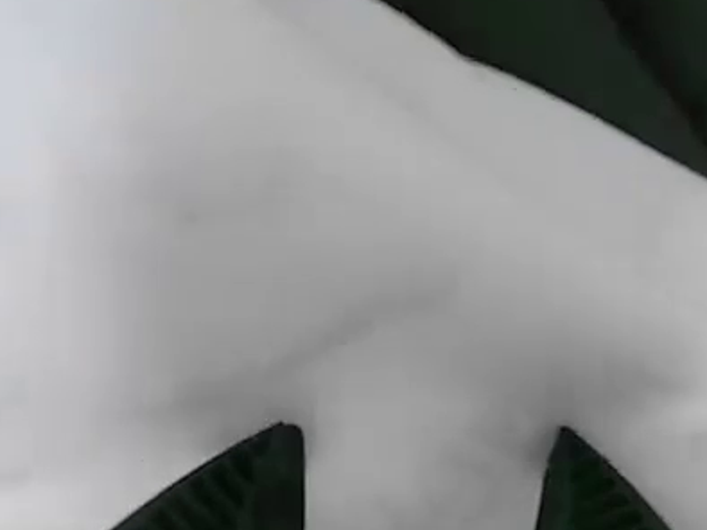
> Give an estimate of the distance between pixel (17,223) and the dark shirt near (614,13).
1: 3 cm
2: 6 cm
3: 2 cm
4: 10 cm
4
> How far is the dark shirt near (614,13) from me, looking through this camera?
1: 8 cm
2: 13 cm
2
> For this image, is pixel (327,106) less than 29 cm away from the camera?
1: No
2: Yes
2
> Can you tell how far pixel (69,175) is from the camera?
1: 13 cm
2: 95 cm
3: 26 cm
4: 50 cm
1
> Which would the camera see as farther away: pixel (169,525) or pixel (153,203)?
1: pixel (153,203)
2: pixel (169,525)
1
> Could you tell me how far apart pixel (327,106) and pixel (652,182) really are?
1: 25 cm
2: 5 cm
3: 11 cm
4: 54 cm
2
